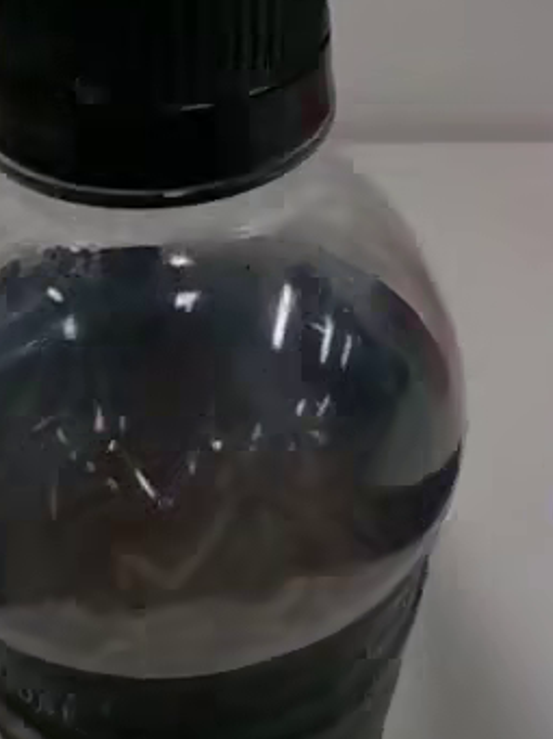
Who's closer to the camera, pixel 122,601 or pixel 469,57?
Pixel 122,601

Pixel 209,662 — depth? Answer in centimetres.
9.0 cm

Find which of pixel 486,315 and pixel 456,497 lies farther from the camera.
Pixel 486,315

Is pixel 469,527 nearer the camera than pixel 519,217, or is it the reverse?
Pixel 469,527

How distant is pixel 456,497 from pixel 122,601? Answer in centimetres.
16.9 cm

